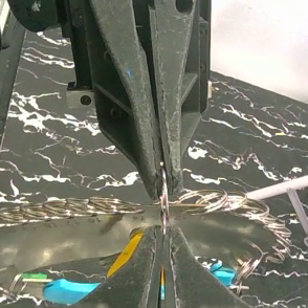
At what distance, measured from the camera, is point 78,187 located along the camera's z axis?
1.760 feet

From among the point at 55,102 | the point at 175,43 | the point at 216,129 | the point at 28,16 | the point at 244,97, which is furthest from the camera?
the point at 244,97

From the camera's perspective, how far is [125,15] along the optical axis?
176 millimetres

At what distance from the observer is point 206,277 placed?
94 millimetres

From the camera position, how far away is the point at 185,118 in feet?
0.708

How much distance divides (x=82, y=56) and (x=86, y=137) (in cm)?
38.0

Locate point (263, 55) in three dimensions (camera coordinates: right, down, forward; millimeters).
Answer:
(234, -210, 883)

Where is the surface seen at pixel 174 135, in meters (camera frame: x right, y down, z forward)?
(0.008, -0.007, 0.161)

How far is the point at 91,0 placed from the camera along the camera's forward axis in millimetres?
177

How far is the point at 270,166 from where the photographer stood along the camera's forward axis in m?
0.734

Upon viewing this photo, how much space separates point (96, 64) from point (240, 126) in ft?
1.964

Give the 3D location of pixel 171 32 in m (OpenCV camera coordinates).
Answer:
(0.007, -0.050, 0.175)

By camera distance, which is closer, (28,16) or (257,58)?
(28,16)

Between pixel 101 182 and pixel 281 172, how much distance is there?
0.352 metres

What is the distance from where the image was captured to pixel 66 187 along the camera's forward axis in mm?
530

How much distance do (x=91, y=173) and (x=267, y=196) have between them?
0.768 ft

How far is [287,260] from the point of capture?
608 millimetres

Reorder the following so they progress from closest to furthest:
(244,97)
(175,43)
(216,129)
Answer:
(175,43)
(216,129)
(244,97)

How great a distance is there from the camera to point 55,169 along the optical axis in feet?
1.766

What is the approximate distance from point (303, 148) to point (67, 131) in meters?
0.479

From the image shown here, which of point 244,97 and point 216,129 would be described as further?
point 244,97

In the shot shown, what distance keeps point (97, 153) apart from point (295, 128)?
460mm

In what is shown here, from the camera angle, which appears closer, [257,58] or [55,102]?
[55,102]
